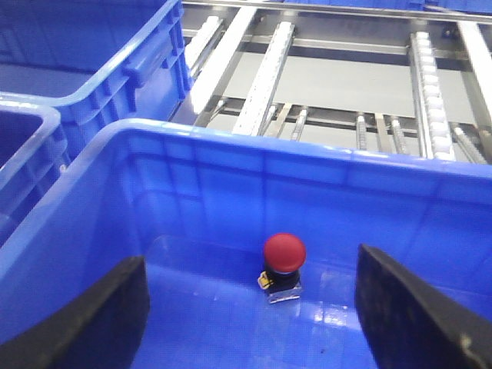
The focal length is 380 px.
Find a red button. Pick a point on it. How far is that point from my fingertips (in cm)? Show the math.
Where the fingertips would meet: at (251, 279), depth ~ 11.7 cm
Red button: at (284, 251), depth ~ 33.2 cm
Ahead = object depth - fingertip depth = 33.2 - 11.7 = 21.5 cm
Right of the fingertips ~ 3.1 cm
Down from the fingertips ~ 3.4 cm
Total distance = sqrt(ahead**2 + right**2 + down**2) = sqrt(21.5**2 + 3.1**2 + 3.4**2) = 22.0 cm
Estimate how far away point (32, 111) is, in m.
0.348
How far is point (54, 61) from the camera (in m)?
0.709
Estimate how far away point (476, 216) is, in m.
0.304
